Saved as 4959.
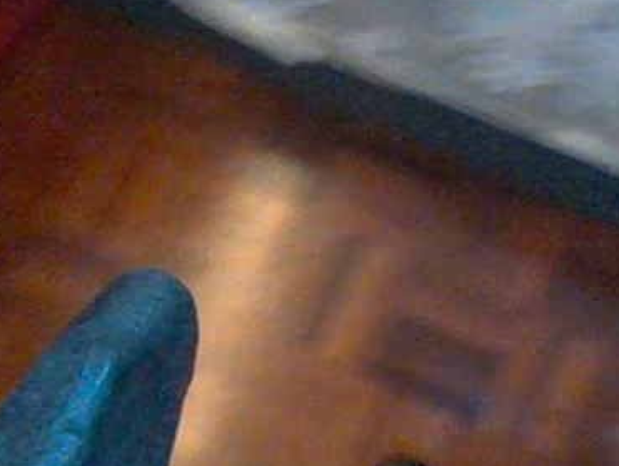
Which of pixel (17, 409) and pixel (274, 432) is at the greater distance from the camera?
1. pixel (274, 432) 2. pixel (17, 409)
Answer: 1
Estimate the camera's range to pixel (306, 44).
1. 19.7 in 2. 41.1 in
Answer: 1
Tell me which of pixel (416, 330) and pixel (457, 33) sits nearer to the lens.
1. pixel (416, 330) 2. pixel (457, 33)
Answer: 2
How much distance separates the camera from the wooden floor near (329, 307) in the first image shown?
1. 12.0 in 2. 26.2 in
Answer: 2
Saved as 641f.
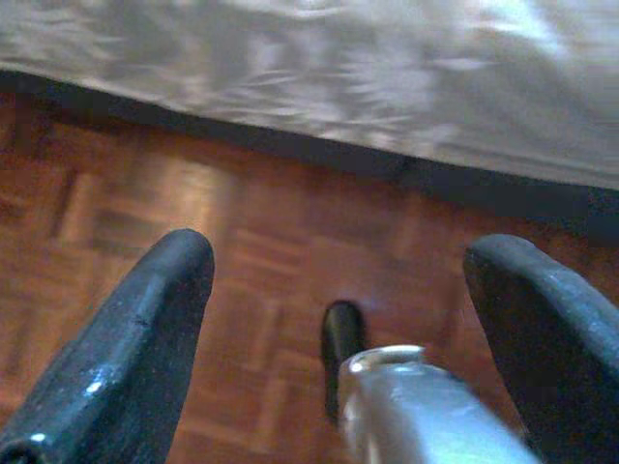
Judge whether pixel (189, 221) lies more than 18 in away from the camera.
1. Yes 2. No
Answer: 1
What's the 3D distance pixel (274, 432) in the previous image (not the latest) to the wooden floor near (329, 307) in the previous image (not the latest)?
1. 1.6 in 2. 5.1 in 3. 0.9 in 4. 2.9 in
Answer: 2
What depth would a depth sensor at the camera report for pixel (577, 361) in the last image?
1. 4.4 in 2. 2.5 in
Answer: 2
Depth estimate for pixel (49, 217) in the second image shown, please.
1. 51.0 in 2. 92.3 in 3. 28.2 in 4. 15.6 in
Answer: 3
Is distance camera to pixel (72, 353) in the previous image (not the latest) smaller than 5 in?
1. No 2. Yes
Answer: 2
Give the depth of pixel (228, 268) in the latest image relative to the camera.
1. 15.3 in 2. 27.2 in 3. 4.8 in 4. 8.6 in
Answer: 2
